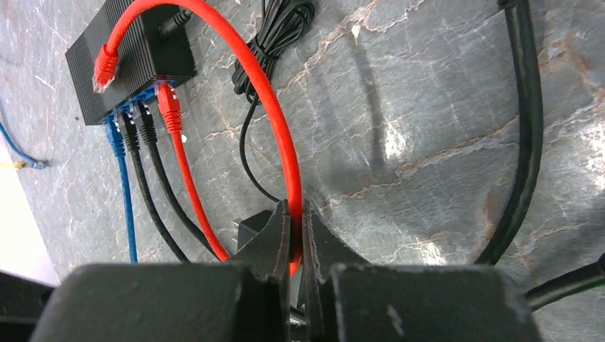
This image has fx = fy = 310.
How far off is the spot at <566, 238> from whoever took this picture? 10.9 cm
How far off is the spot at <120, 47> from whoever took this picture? 20.4 cm
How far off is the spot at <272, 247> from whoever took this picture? 8.8 cm
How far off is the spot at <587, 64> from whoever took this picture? 9.6 cm
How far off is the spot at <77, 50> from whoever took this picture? 24.1 cm
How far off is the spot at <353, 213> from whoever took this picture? 16.1 cm
